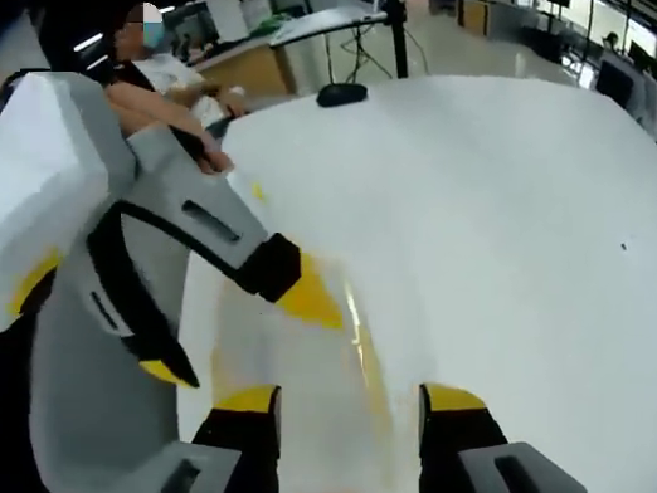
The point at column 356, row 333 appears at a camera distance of 23.3 cm.
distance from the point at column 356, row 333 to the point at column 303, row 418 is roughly 9.3 cm
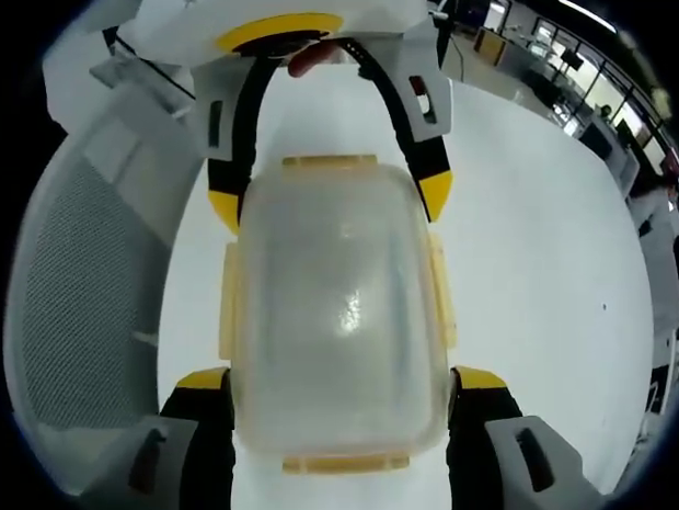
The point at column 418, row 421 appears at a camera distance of 9.2 cm.
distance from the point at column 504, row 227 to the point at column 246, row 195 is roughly 25.5 cm
